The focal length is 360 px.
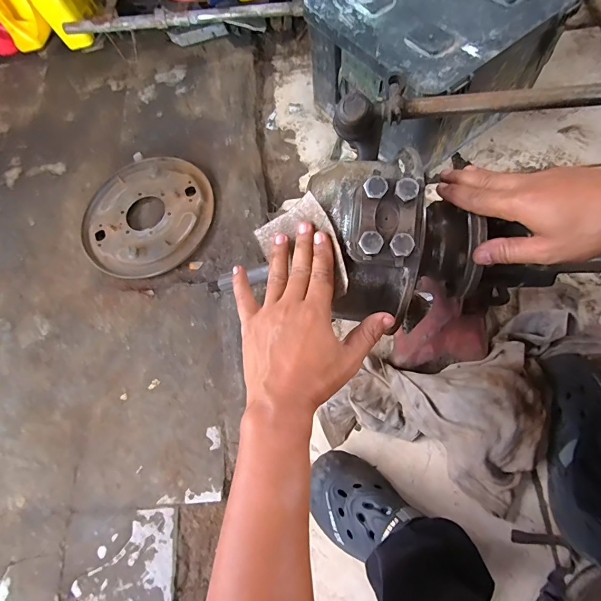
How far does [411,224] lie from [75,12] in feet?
3.679

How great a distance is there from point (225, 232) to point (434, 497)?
2.020ft

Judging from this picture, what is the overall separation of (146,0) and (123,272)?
66.6 centimetres

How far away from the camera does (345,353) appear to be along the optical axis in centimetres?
29.8

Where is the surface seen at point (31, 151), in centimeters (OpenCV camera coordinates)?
(-66.3, -36.7, 88.5)

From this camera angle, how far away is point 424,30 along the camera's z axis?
62.5cm

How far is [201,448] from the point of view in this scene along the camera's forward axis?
0.613 m

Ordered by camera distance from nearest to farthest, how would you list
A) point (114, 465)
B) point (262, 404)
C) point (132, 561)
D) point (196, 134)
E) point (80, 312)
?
point (262, 404), point (132, 561), point (114, 465), point (80, 312), point (196, 134)

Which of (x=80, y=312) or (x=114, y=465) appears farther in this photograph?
(x=80, y=312)

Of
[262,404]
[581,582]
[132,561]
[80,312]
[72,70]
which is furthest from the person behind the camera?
[72,70]

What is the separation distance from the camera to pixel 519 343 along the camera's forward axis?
1.930 ft

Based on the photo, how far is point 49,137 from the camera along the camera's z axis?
2.926 feet

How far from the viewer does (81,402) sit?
66.5 cm

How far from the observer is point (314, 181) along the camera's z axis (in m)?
0.361

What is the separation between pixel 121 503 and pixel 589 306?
34.16 inches

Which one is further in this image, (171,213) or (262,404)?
(171,213)

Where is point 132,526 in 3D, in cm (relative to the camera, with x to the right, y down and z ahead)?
(-27.1, 36.6, 58.0)

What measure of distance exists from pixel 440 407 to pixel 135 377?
536 mm

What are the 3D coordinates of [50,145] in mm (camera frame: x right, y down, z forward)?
(-614, -381, 883)

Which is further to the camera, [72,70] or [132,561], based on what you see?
[72,70]

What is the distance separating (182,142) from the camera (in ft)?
2.812

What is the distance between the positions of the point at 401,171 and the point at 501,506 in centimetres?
50.4

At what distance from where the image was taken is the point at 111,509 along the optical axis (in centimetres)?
59.6
